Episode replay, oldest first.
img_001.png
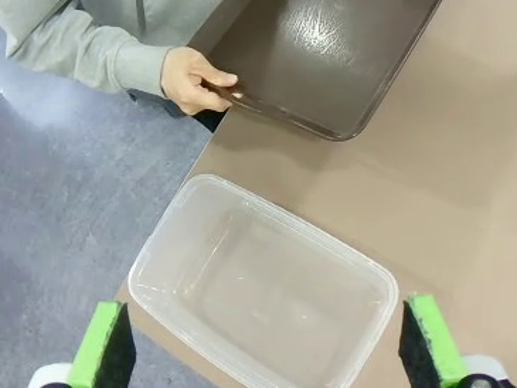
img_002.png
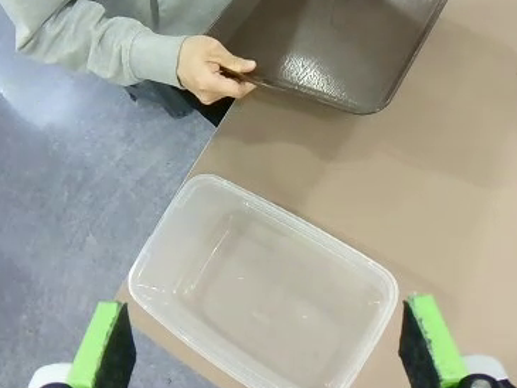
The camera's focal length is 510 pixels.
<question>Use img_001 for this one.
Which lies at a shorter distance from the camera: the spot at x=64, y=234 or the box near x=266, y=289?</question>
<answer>box near x=266, y=289</answer>
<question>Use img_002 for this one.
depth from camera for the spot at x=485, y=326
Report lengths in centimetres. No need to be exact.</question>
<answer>64</answer>
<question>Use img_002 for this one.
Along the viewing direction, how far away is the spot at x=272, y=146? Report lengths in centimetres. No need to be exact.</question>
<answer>81</answer>
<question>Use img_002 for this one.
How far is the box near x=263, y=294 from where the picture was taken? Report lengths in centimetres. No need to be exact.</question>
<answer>74</answer>
